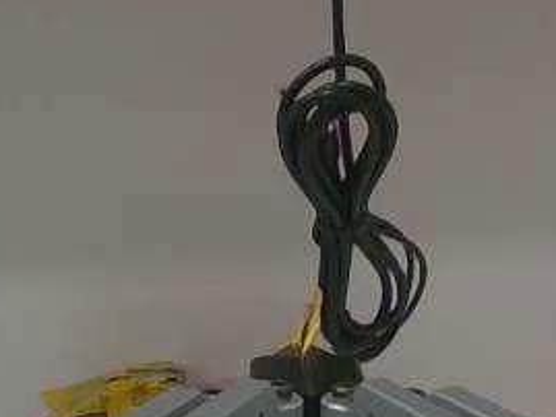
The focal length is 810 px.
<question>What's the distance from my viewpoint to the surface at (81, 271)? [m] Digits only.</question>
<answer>0.552</answer>
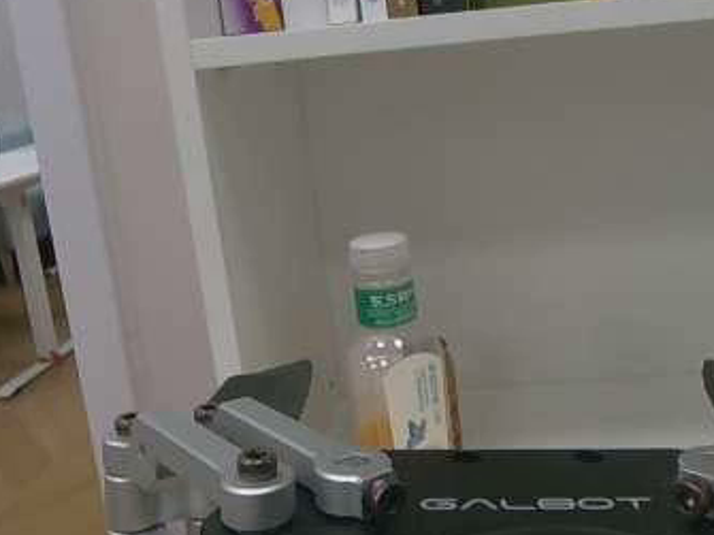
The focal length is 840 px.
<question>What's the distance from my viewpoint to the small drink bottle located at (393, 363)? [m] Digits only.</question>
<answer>0.565</answer>
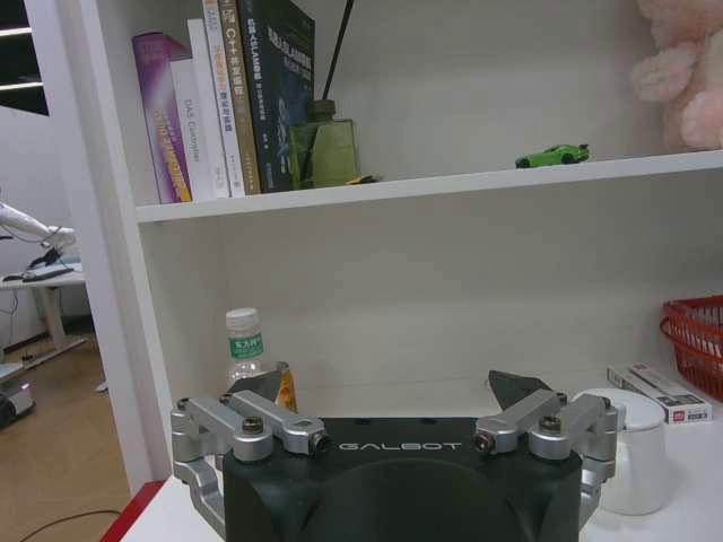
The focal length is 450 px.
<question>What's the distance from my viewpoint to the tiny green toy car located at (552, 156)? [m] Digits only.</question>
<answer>0.518</answer>
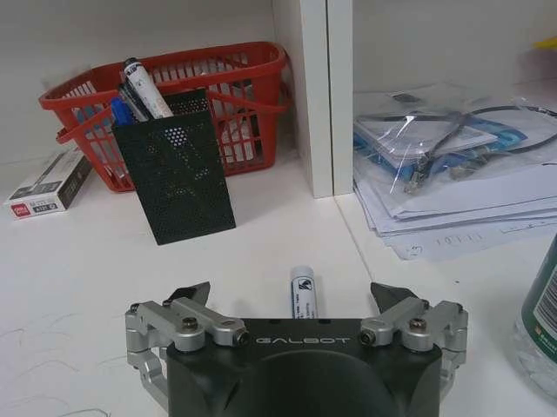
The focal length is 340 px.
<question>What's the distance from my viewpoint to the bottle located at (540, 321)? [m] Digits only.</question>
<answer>0.153</answer>
